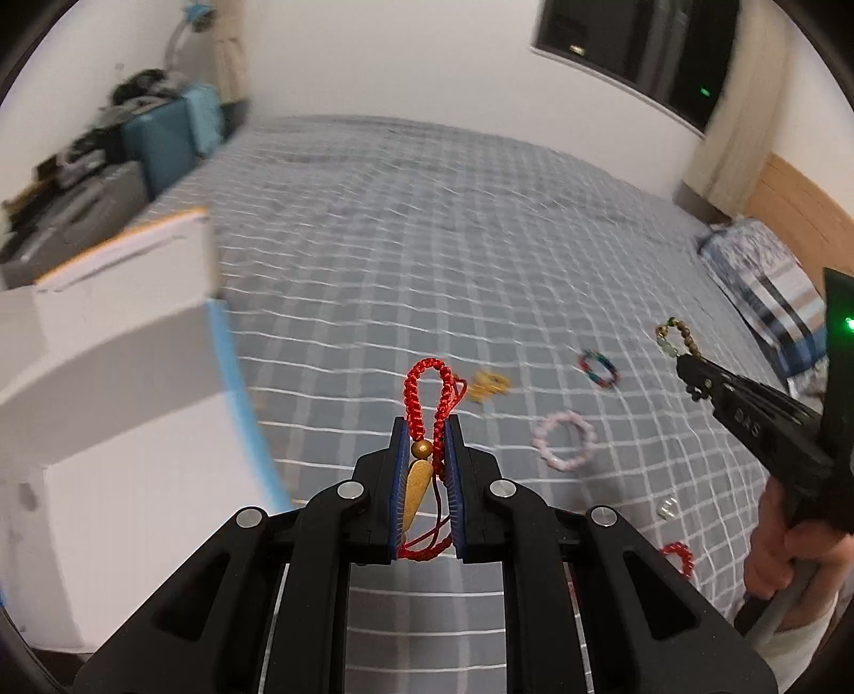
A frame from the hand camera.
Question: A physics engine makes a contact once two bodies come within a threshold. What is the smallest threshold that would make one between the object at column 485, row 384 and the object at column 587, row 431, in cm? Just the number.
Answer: 5

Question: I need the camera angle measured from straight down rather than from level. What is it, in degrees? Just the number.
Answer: 43

